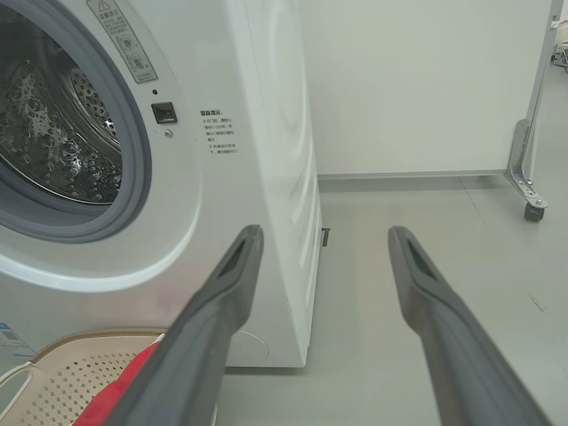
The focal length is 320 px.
Q: the depth at the surface at (376, 63) (millimeters)? No need to be exact. Answer in JSON.
A: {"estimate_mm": 809}
Q: the depth at the surface at (14, 402) (millimeters)? No need to be exact. Answer in JSON.
A: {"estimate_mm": 428}
Q: the depth at the surface at (504, 241) (millimeters)? No need to be exact. Answer in JSON.
A: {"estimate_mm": 725}
Q: the depth at the surface at (451, 142) (millimeters)? No need to be exact. Answer in JSON.
A: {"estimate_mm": 868}
Q: the depth at the surface at (313, 231) (millimeters)? No need to be exact. Answer in JSON.
A: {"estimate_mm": 699}
